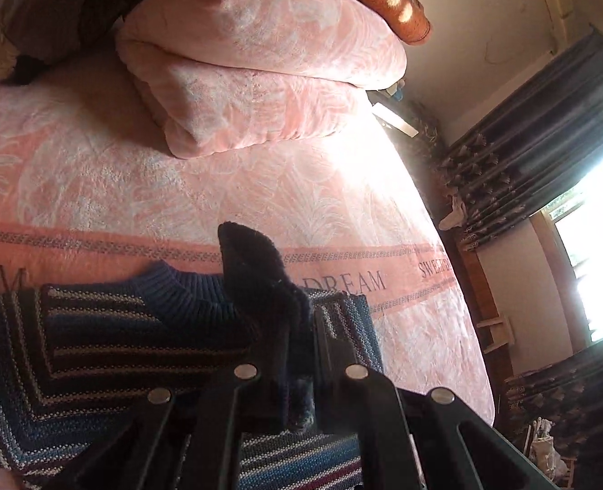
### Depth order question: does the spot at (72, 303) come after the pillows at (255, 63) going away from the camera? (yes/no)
No.

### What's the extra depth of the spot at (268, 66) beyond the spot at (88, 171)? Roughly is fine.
Approx. 9 centimeters.

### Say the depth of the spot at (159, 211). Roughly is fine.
Approx. 33 centimeters.

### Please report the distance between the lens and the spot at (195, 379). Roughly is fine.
Approx. 24 centimeters.

